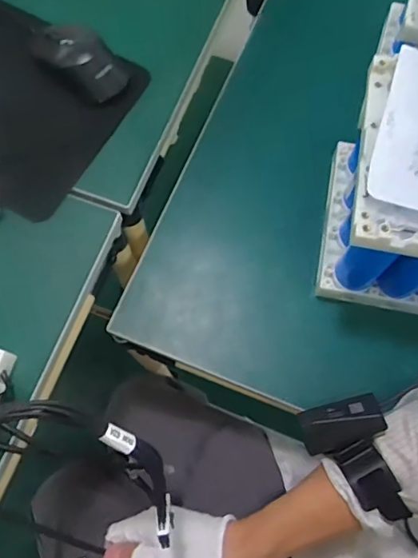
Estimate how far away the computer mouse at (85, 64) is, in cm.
52.0
